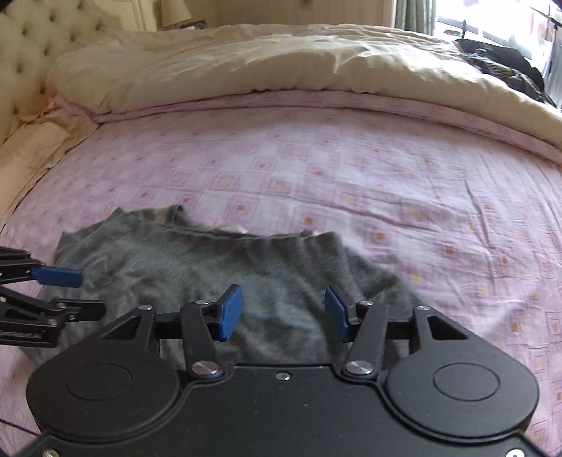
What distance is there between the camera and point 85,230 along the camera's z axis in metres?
0.298

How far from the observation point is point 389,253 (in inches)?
10.01

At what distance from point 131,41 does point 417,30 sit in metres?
1.906

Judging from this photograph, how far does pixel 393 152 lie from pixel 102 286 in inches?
16.82

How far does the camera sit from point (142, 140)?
1.528 feet

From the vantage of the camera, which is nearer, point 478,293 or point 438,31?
point 478,293

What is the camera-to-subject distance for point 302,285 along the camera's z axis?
224 mm

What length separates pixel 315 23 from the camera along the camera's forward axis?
145.2 cm

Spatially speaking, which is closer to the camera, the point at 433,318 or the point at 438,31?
the point at 433,318

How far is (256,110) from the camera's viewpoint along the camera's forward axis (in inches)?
19.41

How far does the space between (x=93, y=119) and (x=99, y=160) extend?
0.937ft

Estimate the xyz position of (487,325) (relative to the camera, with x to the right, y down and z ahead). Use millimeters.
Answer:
(198, 91, 187)

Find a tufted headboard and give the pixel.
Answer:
(25, 60)

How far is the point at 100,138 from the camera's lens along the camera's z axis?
20.54 inches

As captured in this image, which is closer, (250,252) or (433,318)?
(433,318)

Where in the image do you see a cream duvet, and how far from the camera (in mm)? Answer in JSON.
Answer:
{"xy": [281, 67], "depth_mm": 450}

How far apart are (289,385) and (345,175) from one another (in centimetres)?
31.2

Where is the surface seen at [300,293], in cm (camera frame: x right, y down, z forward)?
(1.4, 5.2, 21.7)

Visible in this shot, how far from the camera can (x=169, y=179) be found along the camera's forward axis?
36.4cm
